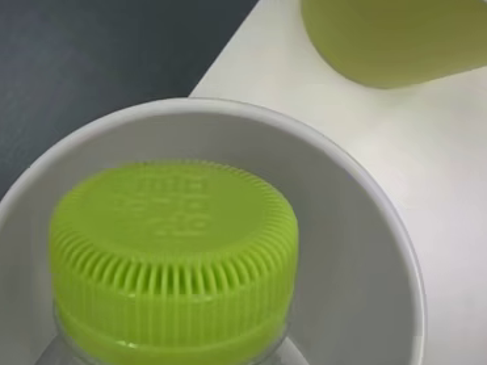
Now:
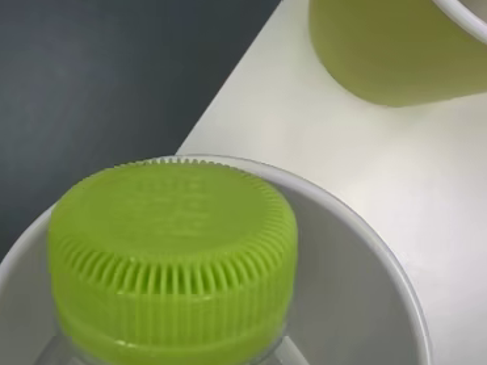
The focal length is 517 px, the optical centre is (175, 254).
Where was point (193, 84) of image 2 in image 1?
[176, 77]
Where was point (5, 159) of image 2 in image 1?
out of view
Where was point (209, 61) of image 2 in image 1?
[192, 54]
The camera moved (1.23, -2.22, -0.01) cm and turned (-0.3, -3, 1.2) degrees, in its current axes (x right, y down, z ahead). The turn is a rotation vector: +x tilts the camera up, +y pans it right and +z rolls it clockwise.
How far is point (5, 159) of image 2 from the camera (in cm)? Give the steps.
In image 1: out of view, so can't triangulate
Depth by eye ≈ 118.7 cm
